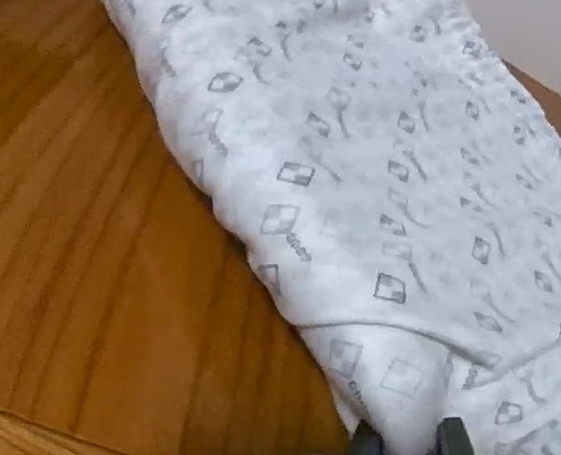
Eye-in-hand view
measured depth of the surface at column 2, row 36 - 23.3 centimeters.
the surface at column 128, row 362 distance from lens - 16.0 centimeters.
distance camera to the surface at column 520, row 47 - 46.7 centimeters.
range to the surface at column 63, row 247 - 17.6 centimeters.
